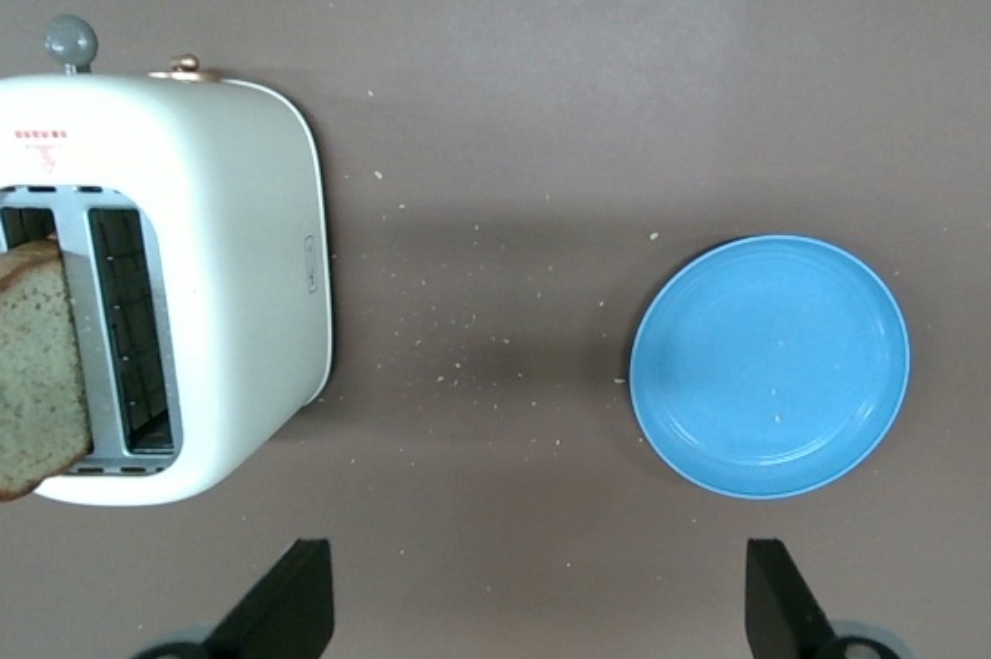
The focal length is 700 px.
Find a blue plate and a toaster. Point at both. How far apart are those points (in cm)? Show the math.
Blue plate: at (770, 353), depth ~ 51.2 cm
Toaster: at (174, 181), depth ~ 32.8 cm
Difference across the image ~ 34.3 cm
Depth difference = 51.2 - 32.8 = 18.4 cm
Total distance = sqrt(difference across the image**2 + depth difference**2) = sqrt(34.3**2 + 18.4**2) = 38.9 cm
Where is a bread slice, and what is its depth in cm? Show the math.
Location: (46, 435)
Edges: (45, 241), (45, 477)
Apparent size = 477 - 241 = 236 px
Physical size ~ 11.3 cm
Distance from the camera = focal length * physical size / apparent size = 700 * 11.3 / 236 = 33.5 cm
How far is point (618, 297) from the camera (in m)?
0.51
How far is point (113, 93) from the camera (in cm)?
32.3
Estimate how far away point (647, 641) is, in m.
0.58
